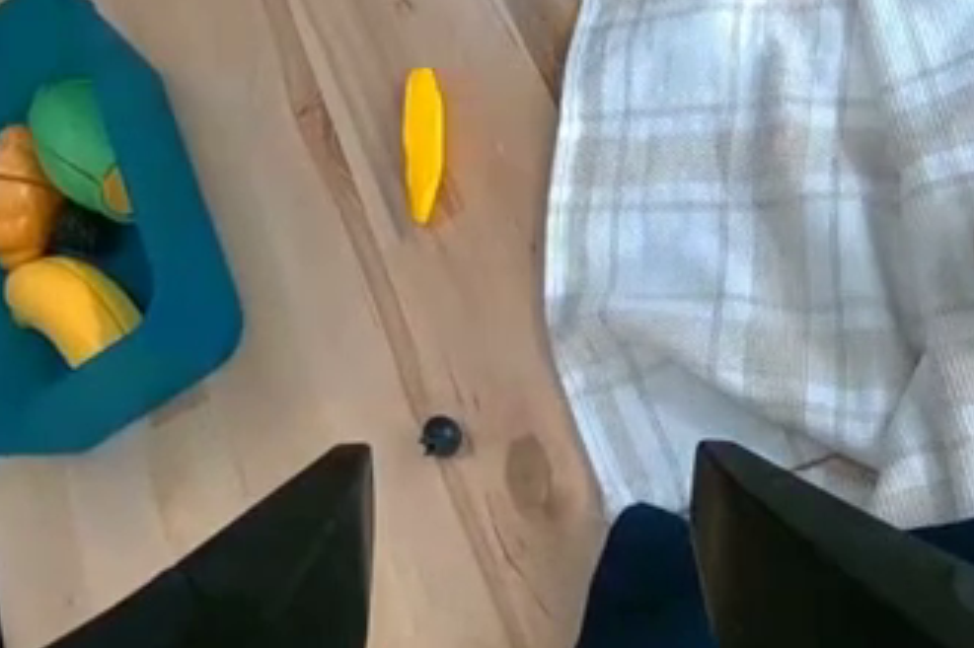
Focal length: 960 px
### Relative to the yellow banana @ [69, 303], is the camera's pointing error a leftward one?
no

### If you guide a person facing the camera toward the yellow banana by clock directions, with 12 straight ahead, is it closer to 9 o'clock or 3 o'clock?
3 o'clock

